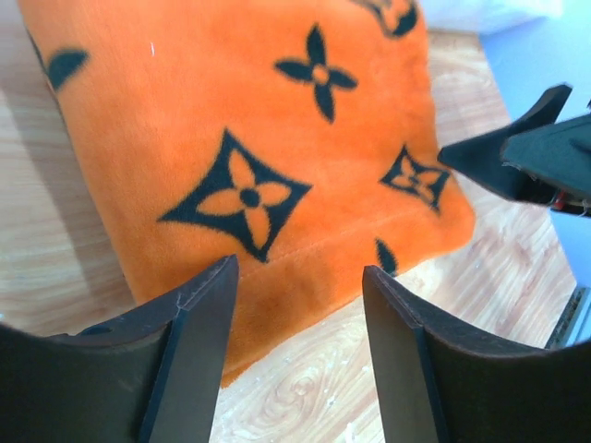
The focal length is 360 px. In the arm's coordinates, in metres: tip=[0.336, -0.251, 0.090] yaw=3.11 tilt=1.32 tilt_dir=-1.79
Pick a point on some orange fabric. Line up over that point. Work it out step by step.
Orange fabric: at (187, 99)
Spot straight below the gripper: (272, 278)
Offset right in the picture ≈ -0.053 m
Offset up in the picture ≈ 0.068 m
Picture right, in the arm's axes = (cos(yaw), sin(yaw)) = (cos(3.11), sin(3.11)) = (-1.000, 0.032)
Picture up, in the arm's axes = (-sin(yaw), cos(yaw)) = (-0.032, -1.000)
Move = offset right × picture right + offset up × picture up = -0.053 × (-1.000, 0.032) + 0.068 × (-0.032, -1.000) = (0.051, -0.070) m
Goal = tip + move = (0.336, -0.251) + (0.051, -0.070) = (0.387, -0.321) m
Length of the move = √(0.051² + (-0.070)²) = 0.087 m
Lined up before the move (within 0.02 m)? 0.087 ≥ 0.02, so no
